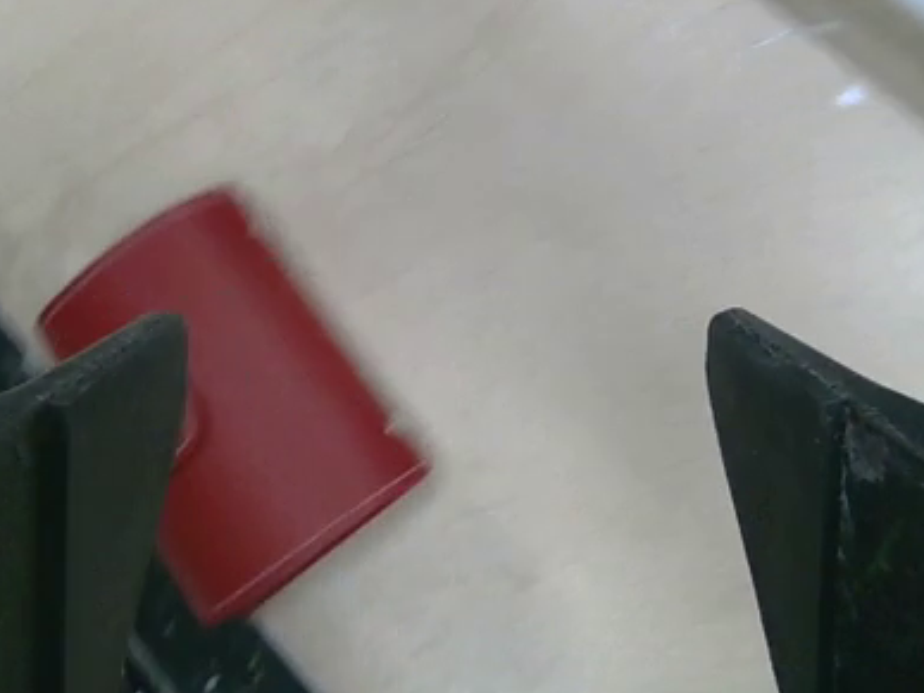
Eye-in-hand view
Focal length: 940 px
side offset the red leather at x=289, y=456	left 0.043 meters
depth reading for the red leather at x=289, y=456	0.257 meters
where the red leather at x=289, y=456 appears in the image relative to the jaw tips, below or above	below
